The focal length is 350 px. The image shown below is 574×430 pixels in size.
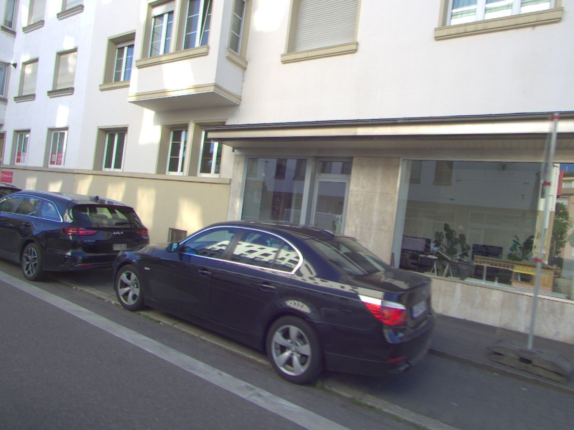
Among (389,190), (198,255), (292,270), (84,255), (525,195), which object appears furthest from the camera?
(525,195)

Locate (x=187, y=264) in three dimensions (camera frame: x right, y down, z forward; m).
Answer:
(-1.18, 0.57, 4.31)

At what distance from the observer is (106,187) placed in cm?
1281

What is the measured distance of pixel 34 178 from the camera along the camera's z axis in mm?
15934

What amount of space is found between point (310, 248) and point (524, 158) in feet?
14.5

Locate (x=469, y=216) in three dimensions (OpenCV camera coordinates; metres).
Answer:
(6.22, 0.04, 11.73)

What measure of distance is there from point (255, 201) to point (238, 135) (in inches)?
82.7

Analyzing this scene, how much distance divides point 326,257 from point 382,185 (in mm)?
3950

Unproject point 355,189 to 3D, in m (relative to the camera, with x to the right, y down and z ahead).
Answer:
(1.47, -0.51, 7.46)

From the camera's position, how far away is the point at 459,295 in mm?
6162

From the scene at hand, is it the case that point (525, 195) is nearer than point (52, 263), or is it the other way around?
point (52, 263)

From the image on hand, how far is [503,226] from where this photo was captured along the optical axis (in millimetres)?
11127

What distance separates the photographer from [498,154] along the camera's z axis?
5984 millimetres

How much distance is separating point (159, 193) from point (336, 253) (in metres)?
8.57

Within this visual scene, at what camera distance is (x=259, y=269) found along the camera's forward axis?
13.0 feet

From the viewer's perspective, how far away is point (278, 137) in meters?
7.47

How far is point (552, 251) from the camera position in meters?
10.3

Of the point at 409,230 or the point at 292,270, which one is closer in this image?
the point at 292,270

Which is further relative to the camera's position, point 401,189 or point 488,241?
point 488,241

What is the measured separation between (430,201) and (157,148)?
8871 mm

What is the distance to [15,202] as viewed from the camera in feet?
22.9

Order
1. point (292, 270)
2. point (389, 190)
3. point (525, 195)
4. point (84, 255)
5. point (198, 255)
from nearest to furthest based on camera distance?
point (292, 270), point (198, 255), point (84, 255), point (389, 190), point (525, 195)

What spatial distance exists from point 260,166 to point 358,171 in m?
3.16
